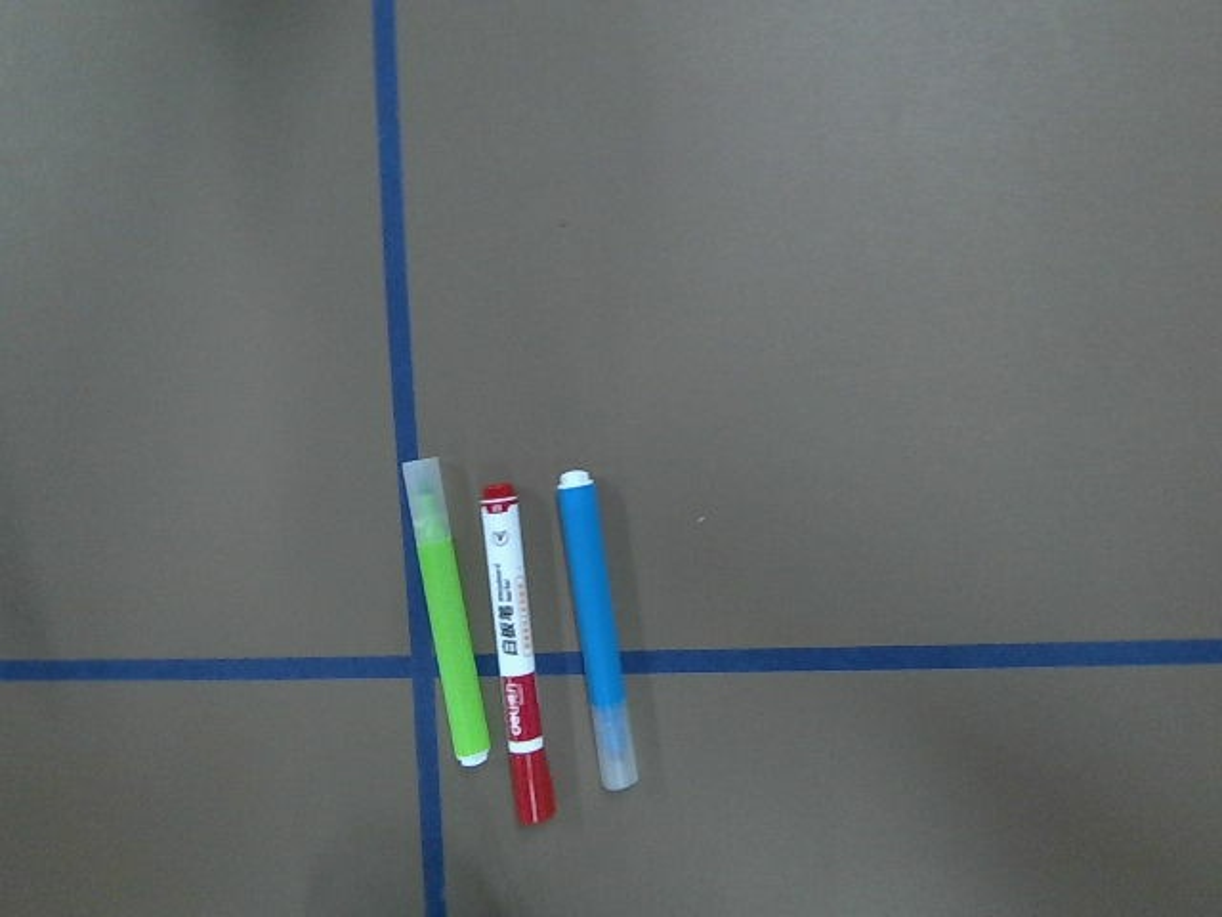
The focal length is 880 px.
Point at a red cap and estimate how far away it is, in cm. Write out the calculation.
Pixel: (527, 768)
Endpoints: (526, 754), (539, 821)
Span in pixels = √((539 − 526)² + (821 − 754)²) = 68 px
True span ≈ 3.0 cm
Distance = focal length × true span ÷ span in pixels = 880 × 3.0 ÷ 68 = 38.8 cm
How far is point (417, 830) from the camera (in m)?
0.39
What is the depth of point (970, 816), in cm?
36.1
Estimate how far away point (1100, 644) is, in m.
0.35
